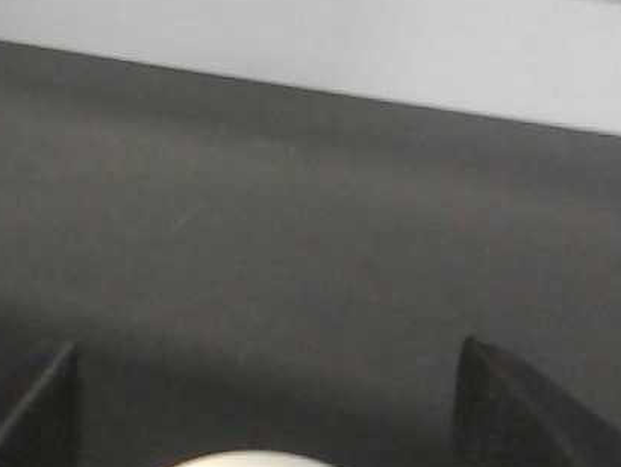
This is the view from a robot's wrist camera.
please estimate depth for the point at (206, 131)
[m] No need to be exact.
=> 0.58 metres, roughly.
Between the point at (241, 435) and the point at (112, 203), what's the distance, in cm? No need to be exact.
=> Somewhere around 21 centimetres.
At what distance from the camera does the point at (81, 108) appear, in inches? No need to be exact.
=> 24 inches, roughly.
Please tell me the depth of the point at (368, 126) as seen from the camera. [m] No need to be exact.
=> The depth is 0.61 metres.
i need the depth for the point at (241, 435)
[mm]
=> Somewhere near 305 millimetres.
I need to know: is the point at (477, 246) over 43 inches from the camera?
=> no
